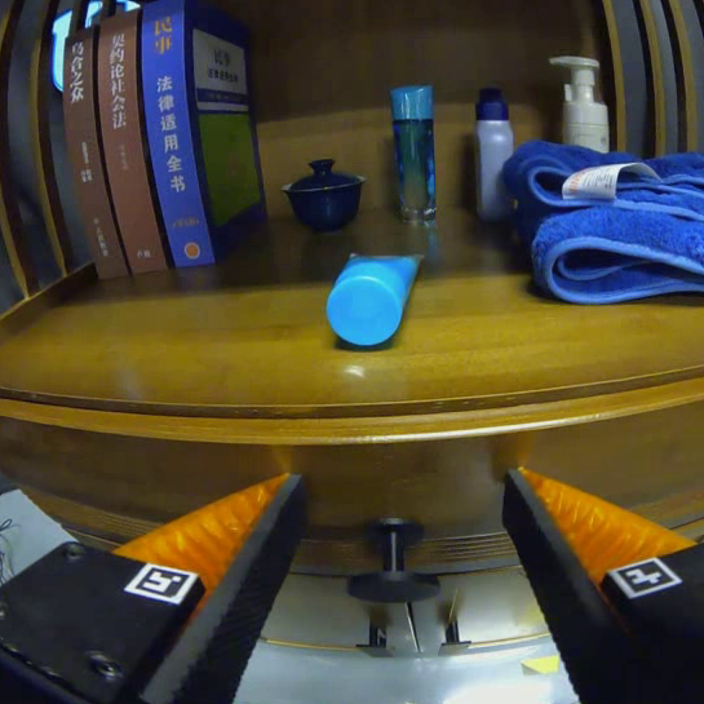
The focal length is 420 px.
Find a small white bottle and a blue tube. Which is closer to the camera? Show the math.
Small white bottle: pixel (494, 137), depth: about 31.3 cm
Blue tube: pixel (373, 282), depth: about 15.4 cm
Compare the depths: 15.4 < 31.3
Closer: blue tube
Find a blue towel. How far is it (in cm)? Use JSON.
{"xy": [649, 243], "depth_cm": 16.9}
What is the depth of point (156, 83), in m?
0.233
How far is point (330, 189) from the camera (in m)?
0.328
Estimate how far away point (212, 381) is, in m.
0.149
